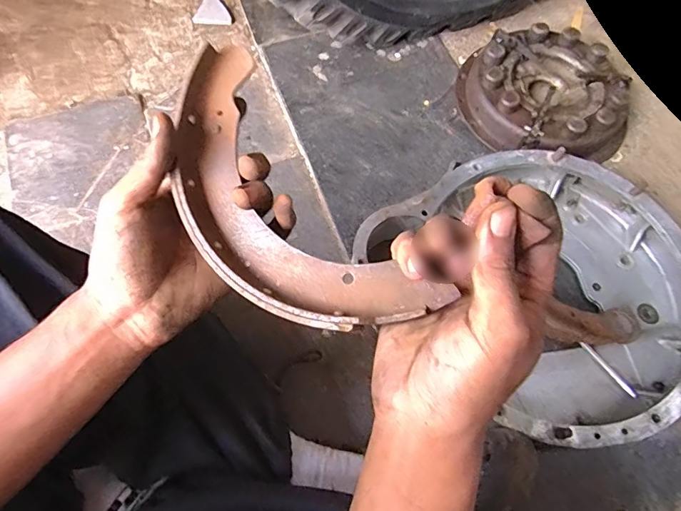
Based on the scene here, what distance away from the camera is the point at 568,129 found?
2.079 ft

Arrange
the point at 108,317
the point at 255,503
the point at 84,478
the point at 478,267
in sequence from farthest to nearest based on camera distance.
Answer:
the point at 84,478 → the point at 255,503 → the point at 108,317 → the point at 478,267

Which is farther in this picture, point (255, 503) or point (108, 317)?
point (255, 503)

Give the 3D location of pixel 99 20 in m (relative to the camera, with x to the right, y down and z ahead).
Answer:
(-0.414, -0.405, 0.785)

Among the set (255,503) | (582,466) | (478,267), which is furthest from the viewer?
(582,466)

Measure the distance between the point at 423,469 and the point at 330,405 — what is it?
0.324 metres

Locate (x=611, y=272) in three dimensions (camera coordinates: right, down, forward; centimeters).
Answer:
(34.8, 2.2, 58.6)

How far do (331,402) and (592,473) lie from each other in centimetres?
29.7

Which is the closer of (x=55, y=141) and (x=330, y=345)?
(x=330, y=345)

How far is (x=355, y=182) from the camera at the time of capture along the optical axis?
25.62 inches

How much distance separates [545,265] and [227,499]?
11.71 inches

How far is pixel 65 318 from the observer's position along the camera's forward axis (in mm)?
287

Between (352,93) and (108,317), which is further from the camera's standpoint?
(352,93)

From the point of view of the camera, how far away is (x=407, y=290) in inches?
10.33

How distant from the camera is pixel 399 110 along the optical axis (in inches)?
27.62

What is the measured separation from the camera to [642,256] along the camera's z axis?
593 millimetres

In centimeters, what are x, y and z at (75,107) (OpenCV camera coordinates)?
(-41.2, -23.0, 71.0)

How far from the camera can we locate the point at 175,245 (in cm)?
30.1

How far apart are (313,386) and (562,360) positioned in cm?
29.4

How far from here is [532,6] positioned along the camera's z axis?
2.609 feet

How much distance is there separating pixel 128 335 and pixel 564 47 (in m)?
0.735

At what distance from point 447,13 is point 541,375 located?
1.758 feet

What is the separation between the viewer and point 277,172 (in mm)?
649
